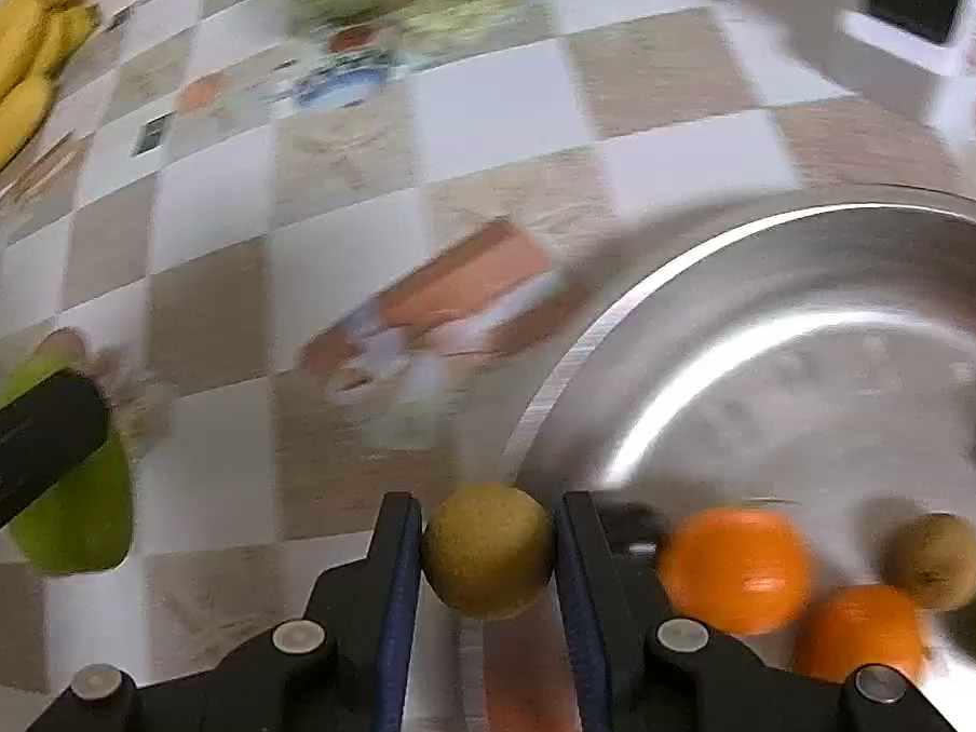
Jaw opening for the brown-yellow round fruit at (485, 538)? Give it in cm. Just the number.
2.4
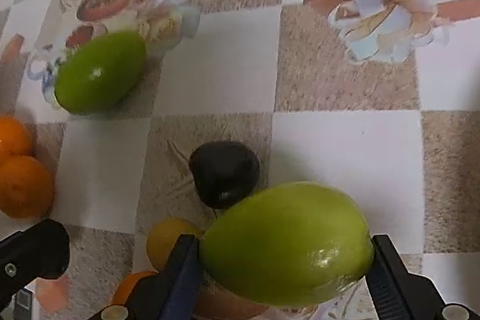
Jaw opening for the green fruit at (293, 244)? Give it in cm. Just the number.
3.5
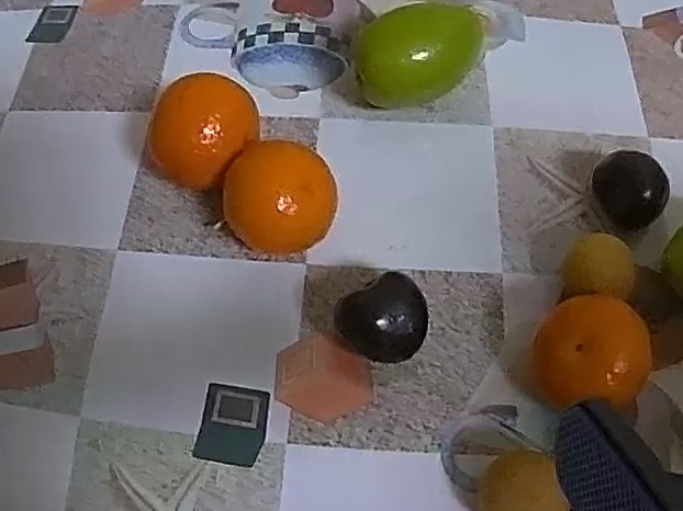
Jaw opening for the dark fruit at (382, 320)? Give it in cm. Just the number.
2.6
